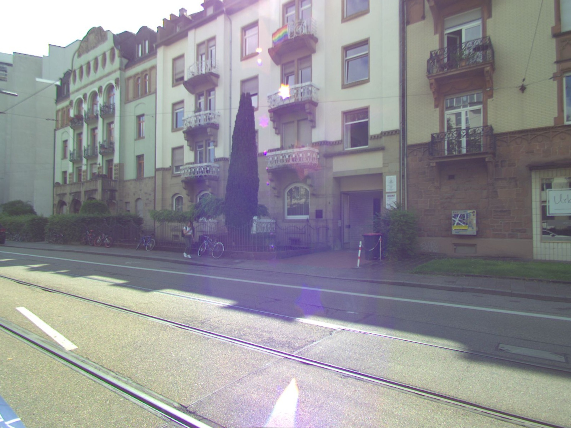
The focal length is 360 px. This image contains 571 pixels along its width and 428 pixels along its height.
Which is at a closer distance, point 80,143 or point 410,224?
point 410,224

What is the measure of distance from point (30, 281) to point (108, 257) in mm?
8111

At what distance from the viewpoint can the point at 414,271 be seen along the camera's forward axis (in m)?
11.3

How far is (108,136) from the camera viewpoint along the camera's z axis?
33.0 metres

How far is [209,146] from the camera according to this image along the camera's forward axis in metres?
25.6

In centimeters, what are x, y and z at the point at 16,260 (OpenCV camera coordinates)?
(-1174, 197, 1490)

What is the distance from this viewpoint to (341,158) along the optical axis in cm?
1895

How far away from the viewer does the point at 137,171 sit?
101 ft

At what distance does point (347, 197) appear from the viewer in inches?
811

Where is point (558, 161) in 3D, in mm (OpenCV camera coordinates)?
(9829, -1863, 13393)

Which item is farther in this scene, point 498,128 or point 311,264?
point 498,128

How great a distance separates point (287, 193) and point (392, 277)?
11378 mm

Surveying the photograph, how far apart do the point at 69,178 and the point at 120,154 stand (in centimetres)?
1131

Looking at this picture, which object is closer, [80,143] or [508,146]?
[508,146]

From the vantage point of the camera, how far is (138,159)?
3078cm

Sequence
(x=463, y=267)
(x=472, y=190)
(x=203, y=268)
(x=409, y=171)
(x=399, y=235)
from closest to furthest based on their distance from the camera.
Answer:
(x=463, y=267) → (x=203, y=268) → (x=399, y=235) → (x=472, y=190) → (x=409, y=171)

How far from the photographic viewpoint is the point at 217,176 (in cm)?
2397

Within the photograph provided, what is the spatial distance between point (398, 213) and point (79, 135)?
114ft

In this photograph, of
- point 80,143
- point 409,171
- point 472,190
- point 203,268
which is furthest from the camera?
point 80,143

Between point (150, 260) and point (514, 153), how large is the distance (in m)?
15.8

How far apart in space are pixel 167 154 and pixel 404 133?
727 inches

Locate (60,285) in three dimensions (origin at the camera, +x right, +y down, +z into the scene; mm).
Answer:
(-5465, 1690, 8353)

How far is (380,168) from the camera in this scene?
58.2 ft
